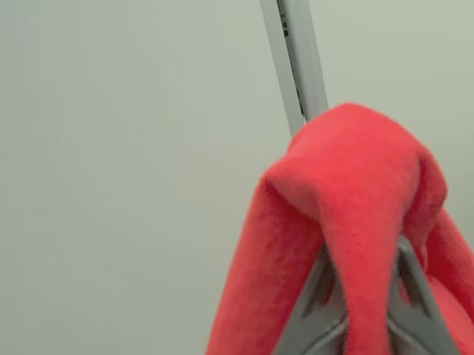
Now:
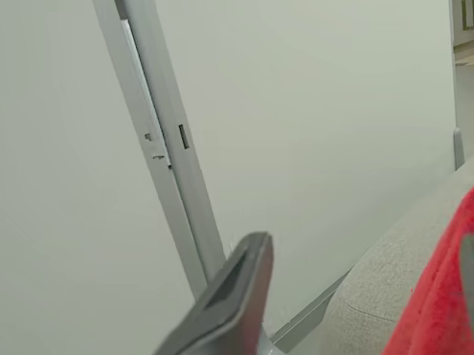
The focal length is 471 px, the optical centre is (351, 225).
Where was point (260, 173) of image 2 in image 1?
hidden
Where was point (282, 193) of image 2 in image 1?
hidden
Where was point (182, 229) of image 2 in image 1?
hidden
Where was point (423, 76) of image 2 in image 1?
out of view
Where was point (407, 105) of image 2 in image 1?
out of view
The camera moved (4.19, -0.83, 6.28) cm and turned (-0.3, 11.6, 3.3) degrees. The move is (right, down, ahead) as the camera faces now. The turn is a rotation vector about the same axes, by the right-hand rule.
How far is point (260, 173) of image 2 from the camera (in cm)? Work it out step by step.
Match in image 1: hidden, so can't triangulate
Depth by eye ≈ 81.3 cm
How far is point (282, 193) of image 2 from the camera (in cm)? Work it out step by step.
Match in image 1: hidden, so can't triangulate
Depth by eye ≈ 86.1 cm
